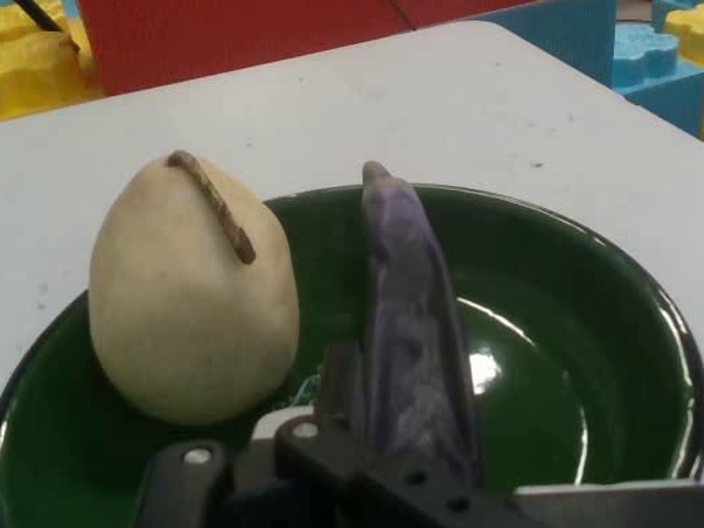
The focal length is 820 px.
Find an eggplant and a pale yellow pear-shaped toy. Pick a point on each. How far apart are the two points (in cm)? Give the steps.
Eggplant: pixel (408, 323), depth ≈ 26.9 cm
Pale yellow pear-shaped toy: pixel (196, 289), depth ≈ 24.9 cm
Offset across the image ≈ 6.6 cm
Depth offset = 26.9 − 24.9 = 2.0 cm
Total distance = √(offset across the image² + depth offset²) = √(6.6² + 2.0²) = 6.9 cm
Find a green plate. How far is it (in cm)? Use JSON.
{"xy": [606, 298], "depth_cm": 29.7}
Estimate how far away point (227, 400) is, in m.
0.27
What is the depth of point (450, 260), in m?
0.34
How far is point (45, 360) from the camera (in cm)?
28.0
